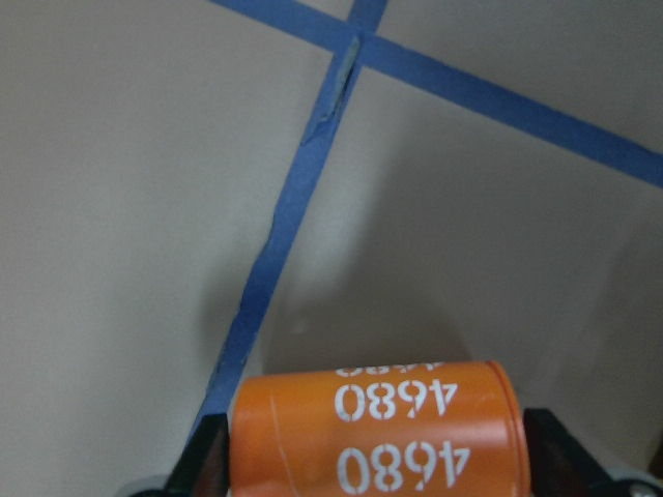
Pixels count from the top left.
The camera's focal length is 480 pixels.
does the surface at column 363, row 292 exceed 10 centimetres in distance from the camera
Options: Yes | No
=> Yes
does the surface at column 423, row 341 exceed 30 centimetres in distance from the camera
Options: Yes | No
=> No
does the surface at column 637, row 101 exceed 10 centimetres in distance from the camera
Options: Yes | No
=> Yes
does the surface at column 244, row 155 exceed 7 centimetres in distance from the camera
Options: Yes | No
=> Yes
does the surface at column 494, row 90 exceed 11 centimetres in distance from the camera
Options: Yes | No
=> Yes
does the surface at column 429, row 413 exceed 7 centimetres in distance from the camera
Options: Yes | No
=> Yes
